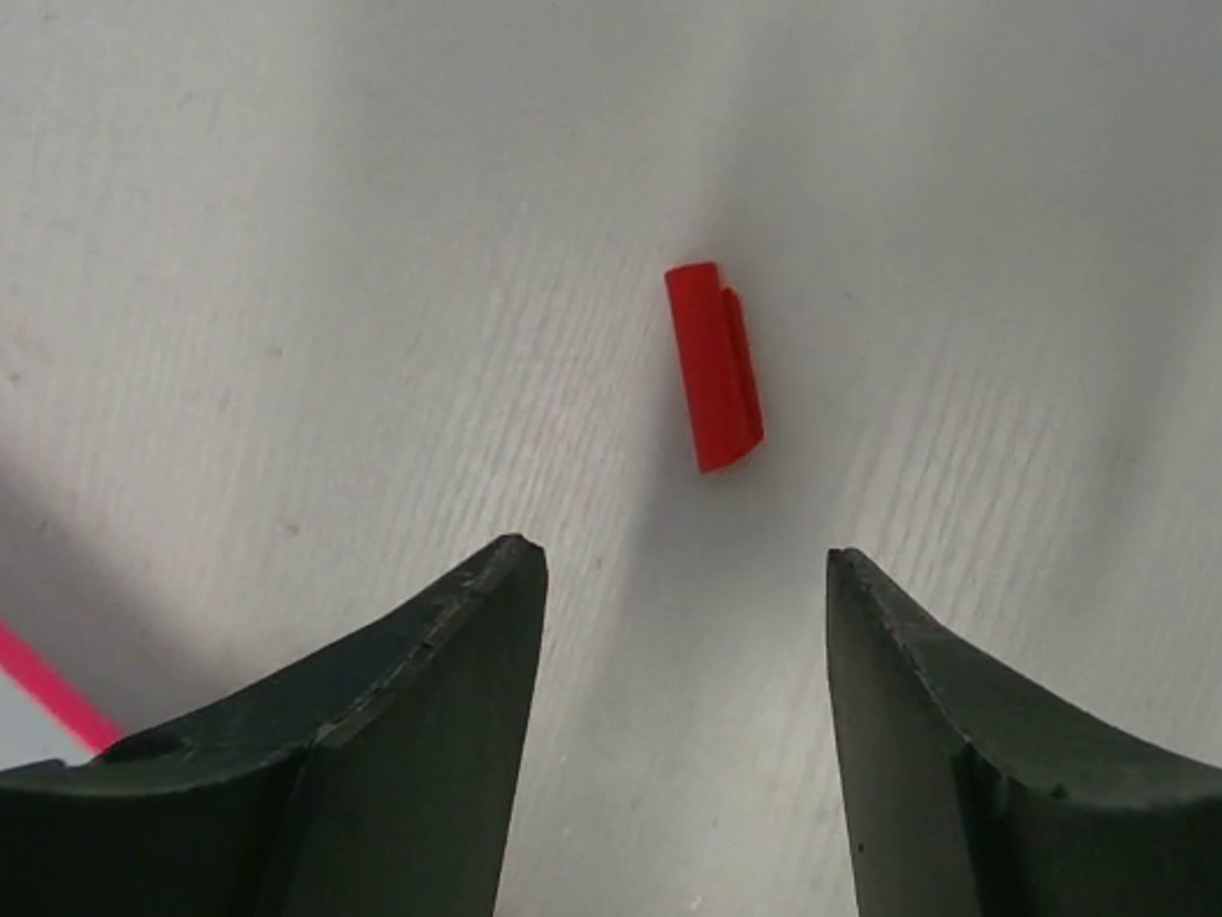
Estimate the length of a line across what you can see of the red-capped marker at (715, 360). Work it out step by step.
True span ≈ 4.1 cm
Endpoints: (698, 262), (733, 460)
Span in pixels = √((733 − 698)² + (460 − 262)²) = 201 px
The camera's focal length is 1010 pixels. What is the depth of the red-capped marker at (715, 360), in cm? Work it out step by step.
Depth = focal length × true span / span in pixels = 1010 × 4.1 / 201 = 20.6 cm
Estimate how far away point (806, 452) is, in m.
0.210
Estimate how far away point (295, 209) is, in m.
0.206
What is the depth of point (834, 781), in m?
0.220
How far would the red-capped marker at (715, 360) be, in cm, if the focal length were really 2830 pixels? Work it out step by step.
Depth = focal length × true span / span in pixels = 2830 × 4.1 / 201 = 57.7 cm
